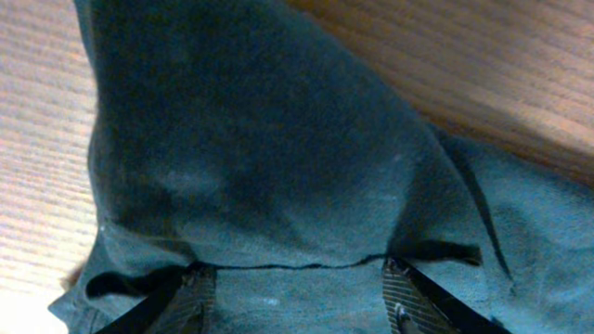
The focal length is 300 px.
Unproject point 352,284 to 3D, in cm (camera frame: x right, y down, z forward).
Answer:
(1.8, 4.0, 10.2)

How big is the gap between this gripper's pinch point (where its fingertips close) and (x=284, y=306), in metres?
0.020

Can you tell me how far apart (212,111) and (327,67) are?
0.031m

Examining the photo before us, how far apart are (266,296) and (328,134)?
0.061 m

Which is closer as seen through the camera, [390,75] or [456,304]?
[456,304]

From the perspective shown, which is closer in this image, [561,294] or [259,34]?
[259,34]

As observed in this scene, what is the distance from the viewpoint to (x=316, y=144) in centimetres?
8.0

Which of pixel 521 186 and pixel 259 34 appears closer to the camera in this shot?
pixel 259 34

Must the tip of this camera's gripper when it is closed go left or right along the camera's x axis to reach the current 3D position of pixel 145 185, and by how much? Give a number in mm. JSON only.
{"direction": "left", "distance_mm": 40}

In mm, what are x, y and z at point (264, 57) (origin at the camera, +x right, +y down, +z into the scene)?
(-8, -27, 73)

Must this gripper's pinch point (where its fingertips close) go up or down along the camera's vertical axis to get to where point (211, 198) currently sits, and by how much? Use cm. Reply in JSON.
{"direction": "up", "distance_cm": 2.5}

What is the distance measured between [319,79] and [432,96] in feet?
0.120

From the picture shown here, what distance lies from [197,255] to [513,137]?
0.107 metres

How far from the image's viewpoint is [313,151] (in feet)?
0.266

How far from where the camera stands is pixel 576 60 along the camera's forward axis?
0.083m

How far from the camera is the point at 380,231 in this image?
0.092m

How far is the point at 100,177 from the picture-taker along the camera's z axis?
0.264 feet

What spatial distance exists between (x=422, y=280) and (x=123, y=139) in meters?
0.084

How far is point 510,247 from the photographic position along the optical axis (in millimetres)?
105

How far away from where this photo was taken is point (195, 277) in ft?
0.267

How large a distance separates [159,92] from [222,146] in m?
0.021

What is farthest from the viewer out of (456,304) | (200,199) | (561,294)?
(561,294)

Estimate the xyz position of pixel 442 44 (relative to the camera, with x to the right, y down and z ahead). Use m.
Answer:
(0.038, -0.033, 0.080)

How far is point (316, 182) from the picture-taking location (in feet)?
0.275

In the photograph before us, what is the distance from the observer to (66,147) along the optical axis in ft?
0.315

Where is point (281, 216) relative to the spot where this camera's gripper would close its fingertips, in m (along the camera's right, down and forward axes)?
(-0.004, -0.020, -0.008)

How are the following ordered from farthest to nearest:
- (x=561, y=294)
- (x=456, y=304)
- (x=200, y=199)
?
(x=561, y=294) → (x=200, y=199) → (x=456, y=304)
